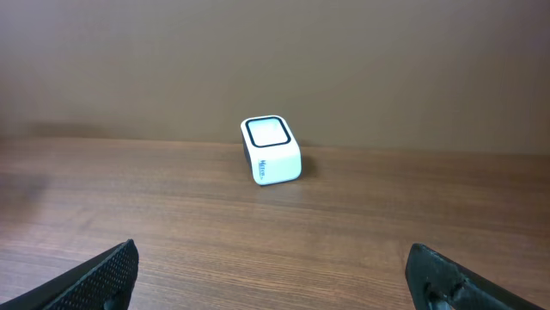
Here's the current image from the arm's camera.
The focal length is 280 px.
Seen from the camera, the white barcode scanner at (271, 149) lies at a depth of 19.0 inches.
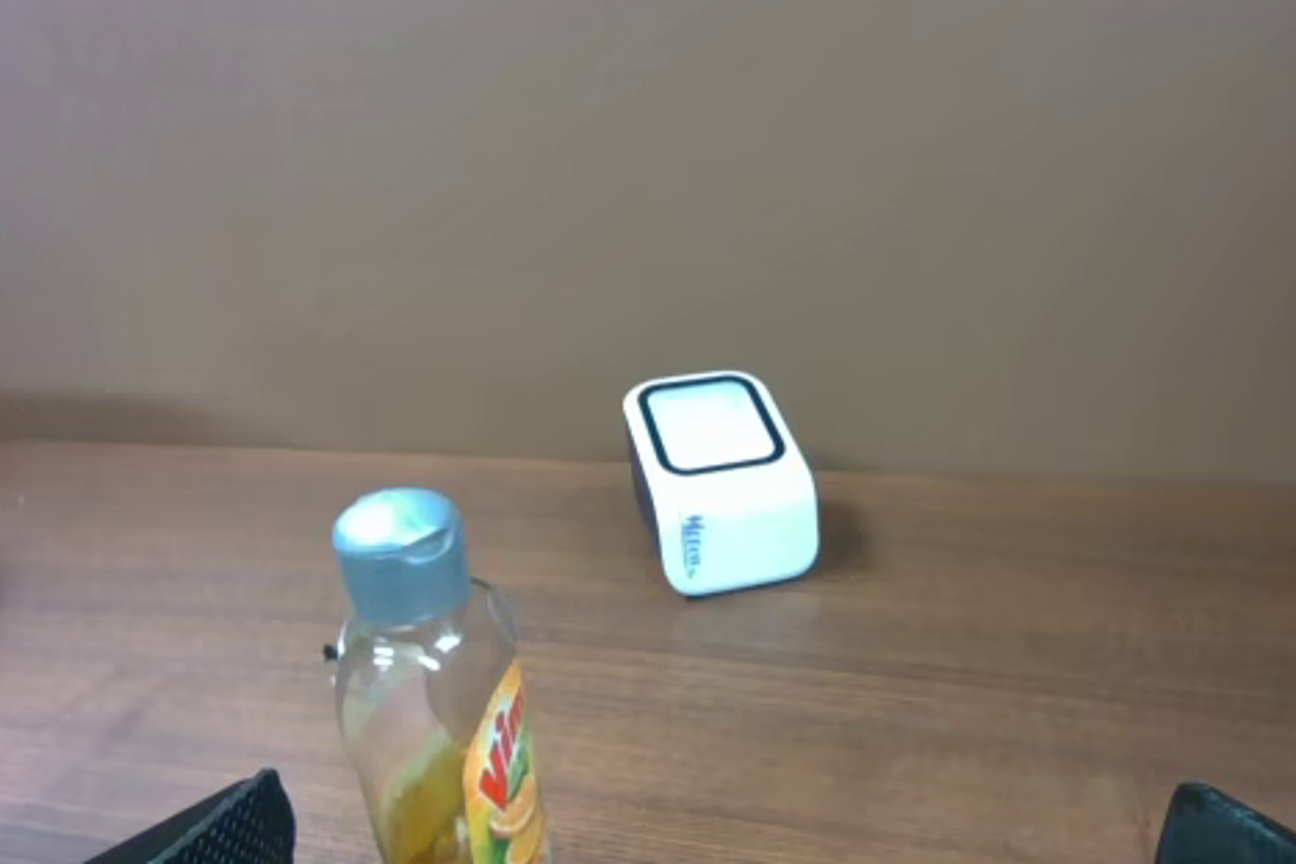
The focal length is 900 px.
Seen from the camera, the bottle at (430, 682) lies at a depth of 8.9 inches.
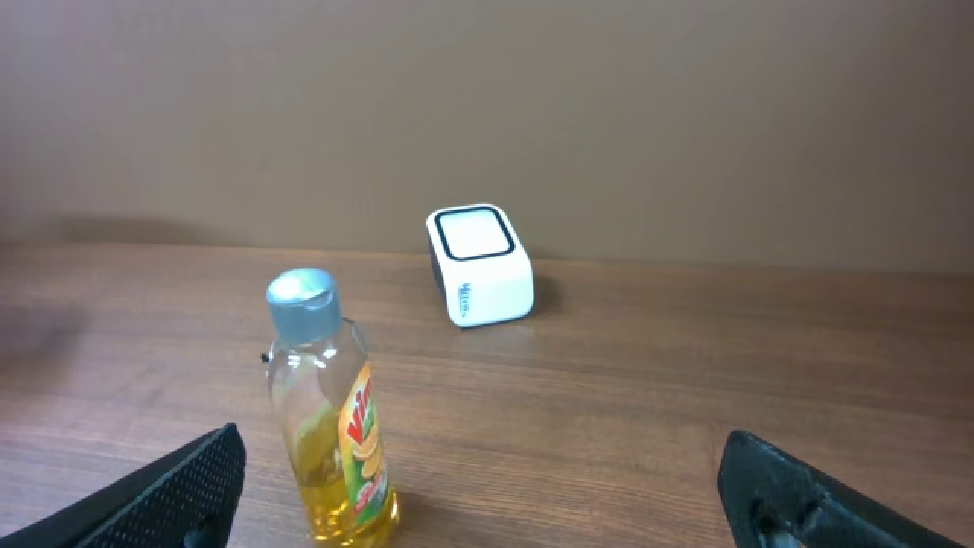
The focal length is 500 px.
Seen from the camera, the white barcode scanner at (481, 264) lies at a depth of 19.0 inches.
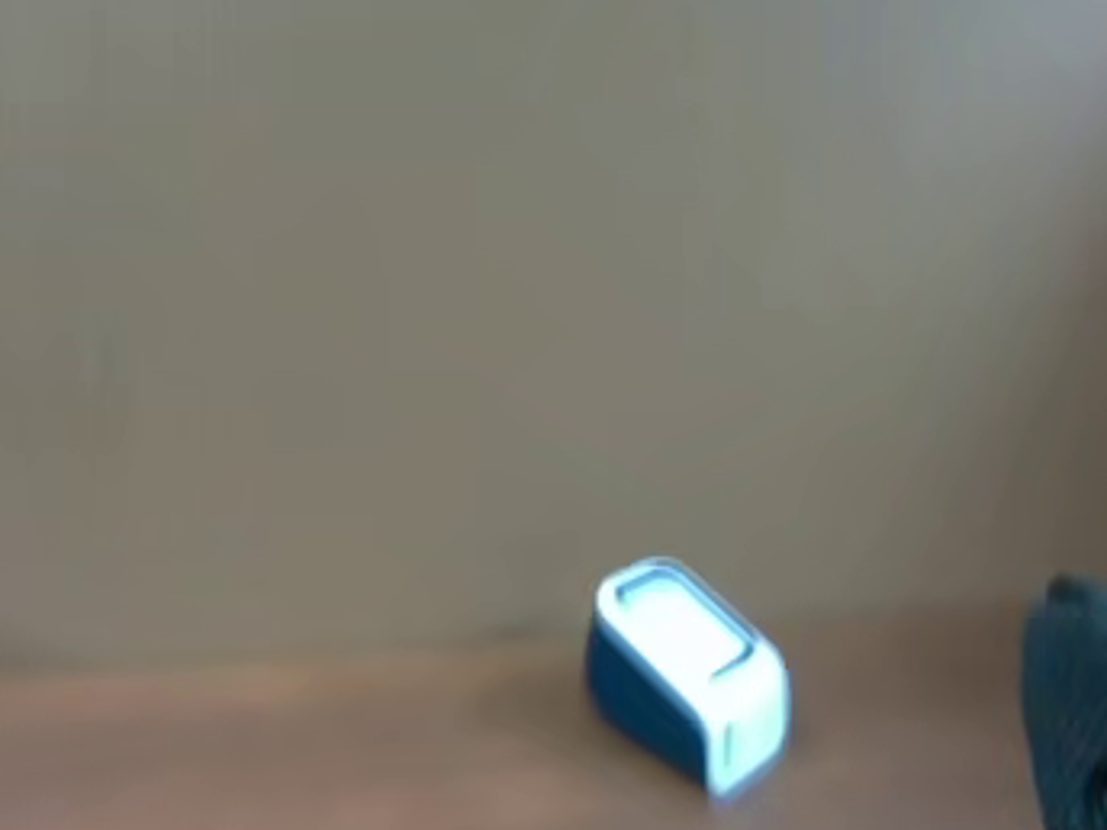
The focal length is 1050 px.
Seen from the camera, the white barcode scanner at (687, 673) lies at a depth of 25.0 inches.
